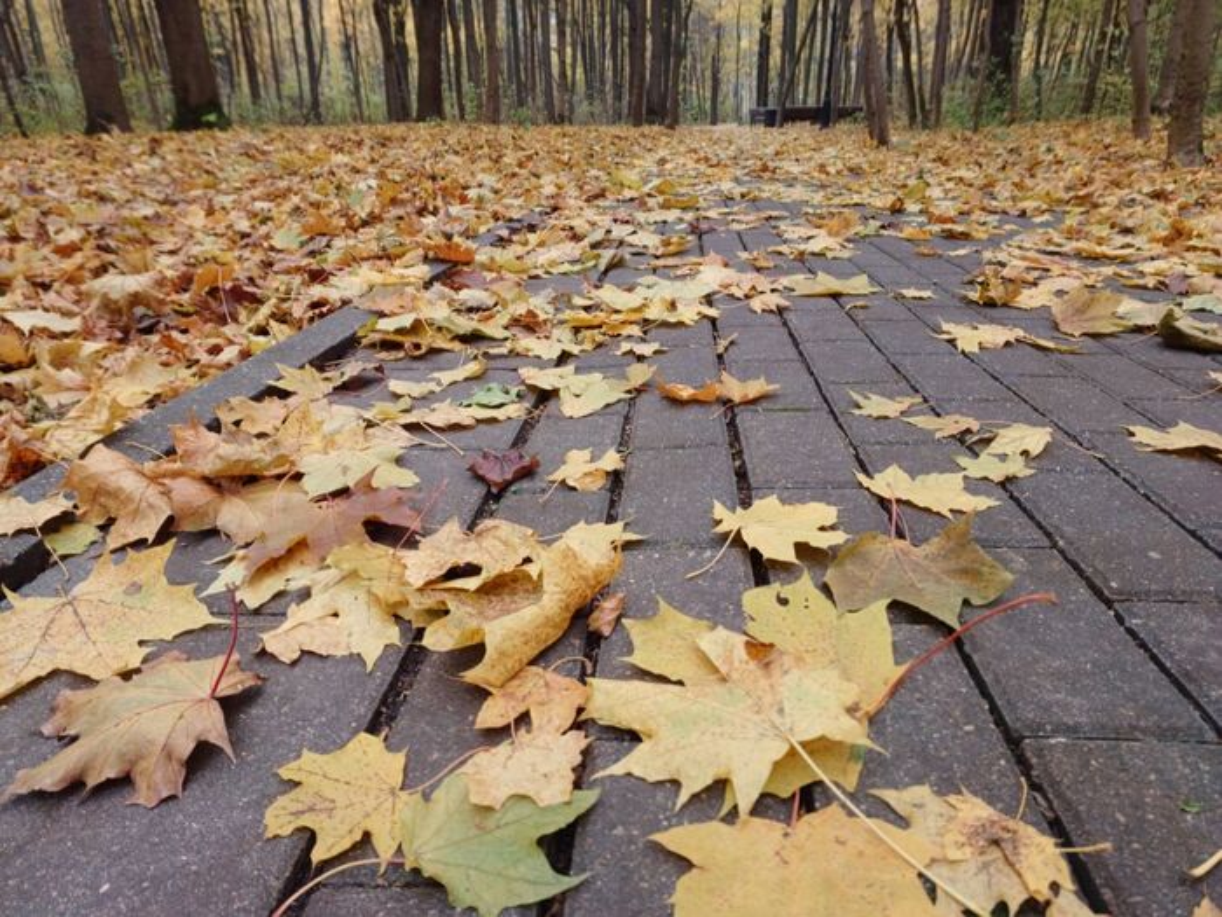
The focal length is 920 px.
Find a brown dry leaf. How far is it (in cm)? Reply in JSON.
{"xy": [796, 868], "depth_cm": 38.9}
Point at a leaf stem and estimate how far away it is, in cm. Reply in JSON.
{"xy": [954, 638], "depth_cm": 51.8}
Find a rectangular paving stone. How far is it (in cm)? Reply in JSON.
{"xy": [1072, 662], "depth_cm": 51.0}
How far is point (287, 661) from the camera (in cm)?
53.4
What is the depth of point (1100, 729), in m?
0.47
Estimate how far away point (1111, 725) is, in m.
0.47
